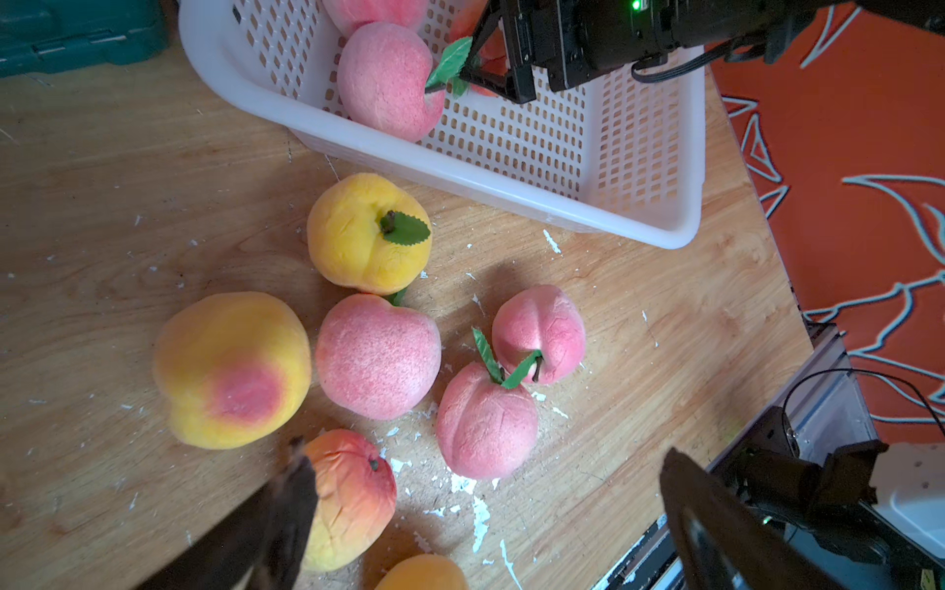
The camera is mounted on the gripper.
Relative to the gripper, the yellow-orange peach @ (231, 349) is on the left.
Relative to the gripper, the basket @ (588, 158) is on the right.
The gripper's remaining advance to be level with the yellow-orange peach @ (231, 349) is 7.2 centimeters.
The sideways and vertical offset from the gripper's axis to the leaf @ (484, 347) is 0.5 centimeters to the right and 5.8 centimeters down.
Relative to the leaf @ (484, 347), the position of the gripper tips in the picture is lower.
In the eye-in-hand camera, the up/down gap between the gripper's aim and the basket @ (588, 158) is 4.0 centimeters up.
